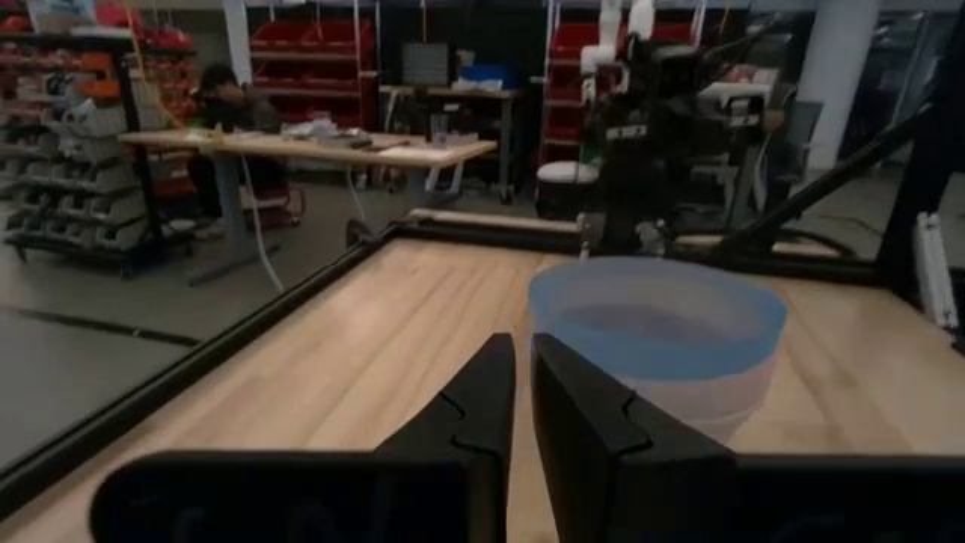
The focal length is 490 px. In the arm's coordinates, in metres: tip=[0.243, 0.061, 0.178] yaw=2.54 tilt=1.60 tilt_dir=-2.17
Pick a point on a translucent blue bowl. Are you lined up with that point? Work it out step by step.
Translucent blue bowl: at (661, 320)
Going straight down, the gripper lands: below the image
Offset right in the image ≈ 0.138 m
Offset up in the image ≈ 0.280 m
Image right, in the arm's axes = (cos(yaw), sin(yaw)) = (cos(2.54), sin(2.54)) = (-0.824, 0.566)
Image up, in the arm's axes = (-sin(yaw), cos(yaw)) = (-0.566, -0.824)
Move = offset right × image right + offset up × image up = 0.138 × (-0.824, 0.566) + 0.280 × (-0.566, -0.824) = (-0.272, -0.153) m
Target = tip + move = (0.243, 0.061) + (-0.272, -0.153) = (-0.029, -0.092) m
Length of the move = √((-0.272)² + (-0.153)²) = 0.312 m
Lined up (within 0.02 m)? 0.312 ≥ 0.02, so no
